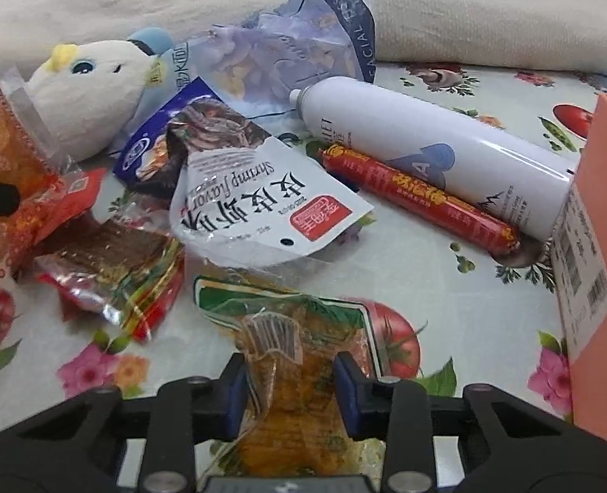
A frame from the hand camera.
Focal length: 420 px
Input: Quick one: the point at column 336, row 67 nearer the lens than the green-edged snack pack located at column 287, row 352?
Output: no
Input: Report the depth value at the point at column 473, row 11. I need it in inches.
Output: 16.3 in
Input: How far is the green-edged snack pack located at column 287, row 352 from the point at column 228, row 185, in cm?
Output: 15.1 cm
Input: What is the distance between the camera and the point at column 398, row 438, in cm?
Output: 6.9 cm
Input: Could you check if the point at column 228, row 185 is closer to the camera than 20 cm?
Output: no
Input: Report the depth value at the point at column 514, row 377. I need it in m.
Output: 0.189 m
